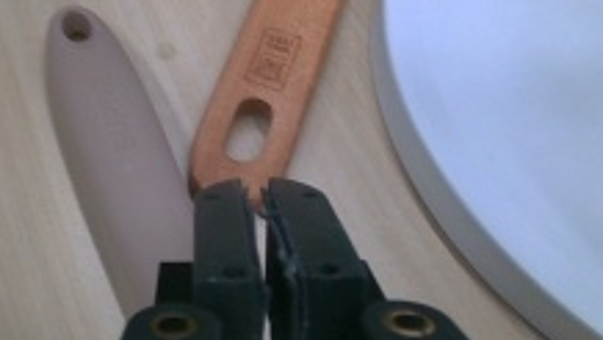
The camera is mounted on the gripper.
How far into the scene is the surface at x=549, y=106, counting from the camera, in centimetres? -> 17
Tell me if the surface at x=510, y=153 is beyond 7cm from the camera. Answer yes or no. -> yes
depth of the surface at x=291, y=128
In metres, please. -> 0.15
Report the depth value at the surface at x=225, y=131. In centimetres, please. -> 15
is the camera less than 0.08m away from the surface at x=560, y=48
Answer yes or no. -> no
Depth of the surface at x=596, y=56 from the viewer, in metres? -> 0.18
